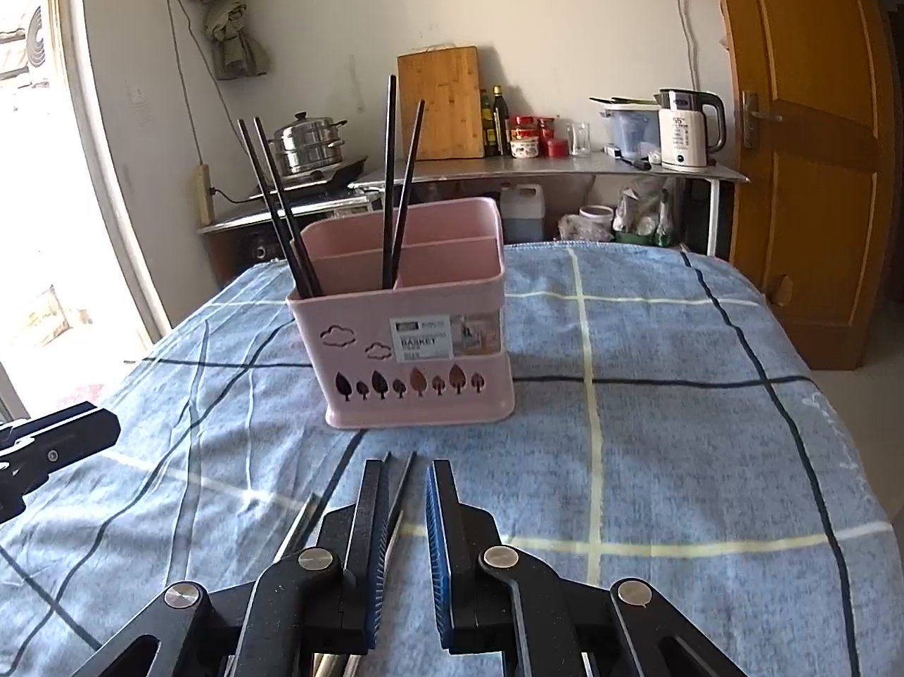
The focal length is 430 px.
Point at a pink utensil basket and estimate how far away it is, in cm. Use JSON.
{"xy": [419, 352], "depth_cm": 28.7}
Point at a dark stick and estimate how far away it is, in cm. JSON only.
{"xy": [278, 225], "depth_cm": 28.0}
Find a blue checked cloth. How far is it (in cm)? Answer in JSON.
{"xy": [670, 447], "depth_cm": 24.2}
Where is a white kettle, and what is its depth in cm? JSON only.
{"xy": [685, 149], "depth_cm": 87.4}
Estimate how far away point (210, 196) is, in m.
1.427
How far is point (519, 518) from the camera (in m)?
0.230
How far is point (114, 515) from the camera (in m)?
0.273
